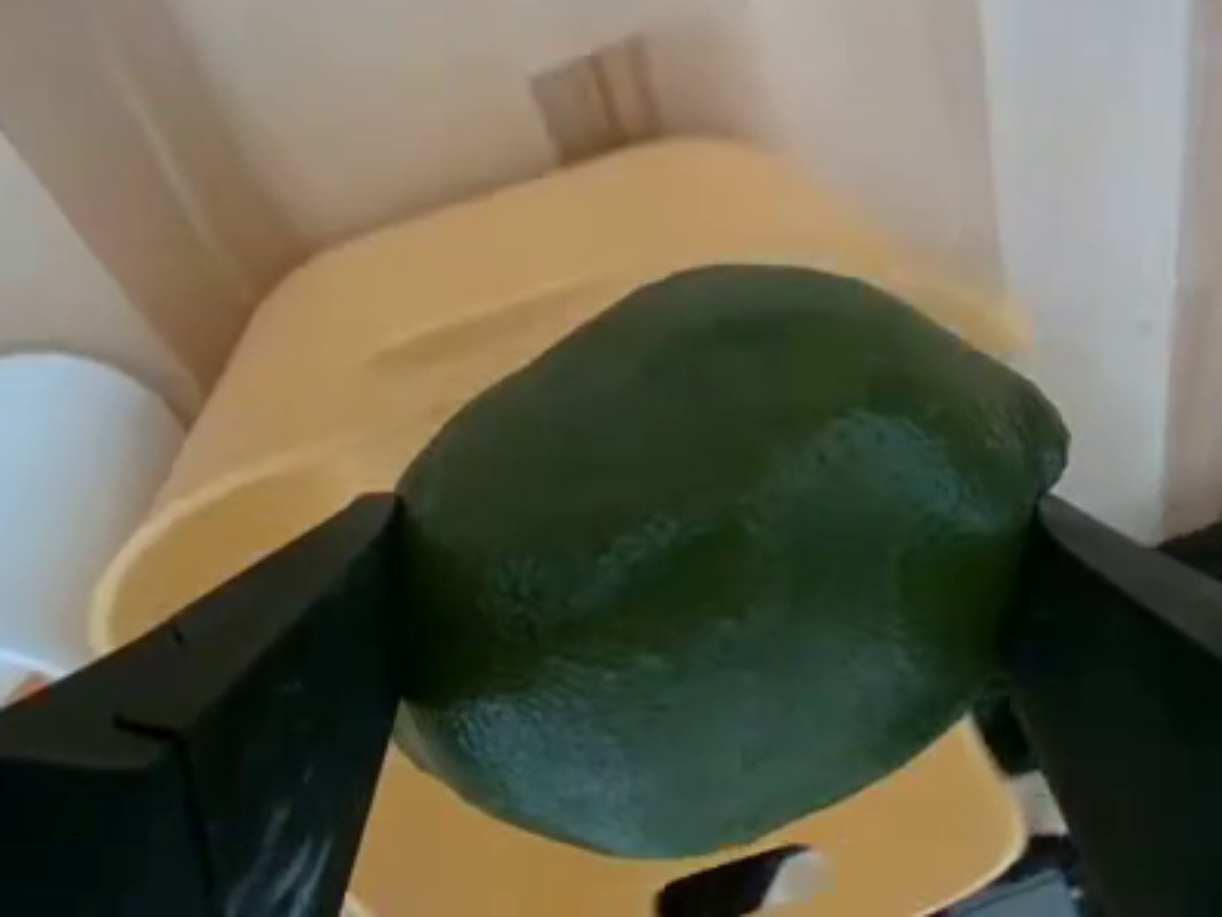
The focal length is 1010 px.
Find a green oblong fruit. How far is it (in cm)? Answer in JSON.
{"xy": [724, 503], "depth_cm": 8.8}
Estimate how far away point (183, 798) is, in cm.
6.0
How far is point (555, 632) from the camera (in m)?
0.089
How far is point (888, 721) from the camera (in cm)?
9.4
